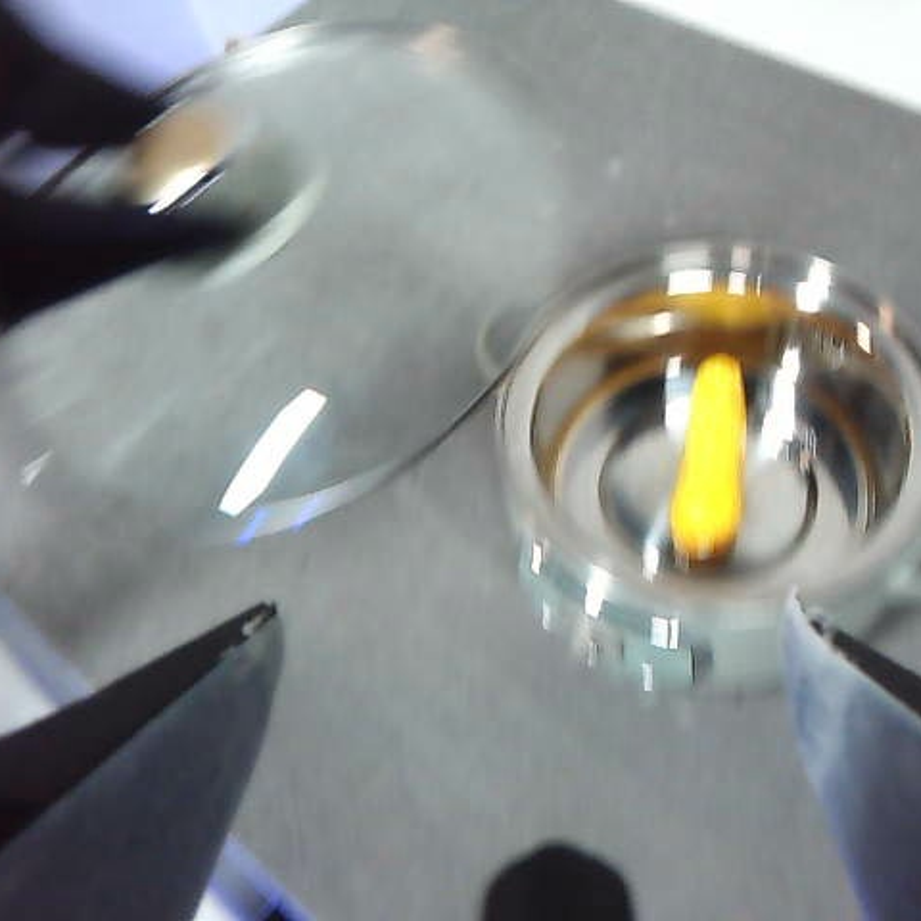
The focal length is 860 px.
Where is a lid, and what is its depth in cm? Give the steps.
Pixel: (221, 394)
Edges: (45, 456), (528, 99)
Size in the image = sqrt((528 - 45)^2 + (456 - 99)^2) = 601 px
Actual size: about 50.9 cm
Depth = focal length * actual size / size in the image = 860 * 50.9 / 601 = 72.8 cm
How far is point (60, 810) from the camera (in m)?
0.076
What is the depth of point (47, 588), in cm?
59.8
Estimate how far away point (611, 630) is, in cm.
43.7
